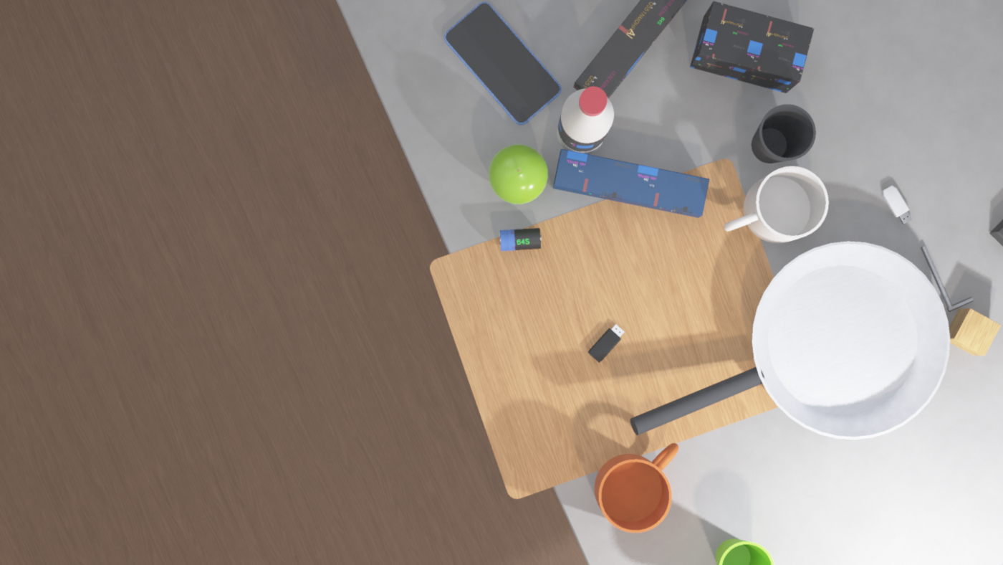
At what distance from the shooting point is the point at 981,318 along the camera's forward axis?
1.65 m

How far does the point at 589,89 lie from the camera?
58.06 inches

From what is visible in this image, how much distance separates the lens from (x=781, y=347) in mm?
1690

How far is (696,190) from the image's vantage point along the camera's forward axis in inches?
65.58

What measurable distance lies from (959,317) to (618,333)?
0.42 m

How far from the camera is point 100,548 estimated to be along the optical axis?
2473 mm

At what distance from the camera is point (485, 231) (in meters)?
1.70

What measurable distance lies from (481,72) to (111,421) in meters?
1.16

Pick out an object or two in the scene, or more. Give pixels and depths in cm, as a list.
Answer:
- box [751,47]: 162.8 cm
- phone [502,63]: 170.0 cm

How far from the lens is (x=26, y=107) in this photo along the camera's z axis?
2505 millimetres

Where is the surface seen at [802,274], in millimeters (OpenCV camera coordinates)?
(373, -10, 1688)

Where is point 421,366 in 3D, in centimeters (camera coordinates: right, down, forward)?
(-14.6, 15.3, 248.7)

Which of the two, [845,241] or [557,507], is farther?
[557,507]

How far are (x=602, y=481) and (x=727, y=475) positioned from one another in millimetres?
178

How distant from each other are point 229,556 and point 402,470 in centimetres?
35.0

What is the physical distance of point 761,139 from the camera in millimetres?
1598

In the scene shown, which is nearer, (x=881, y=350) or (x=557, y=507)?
(x=881, y=350)
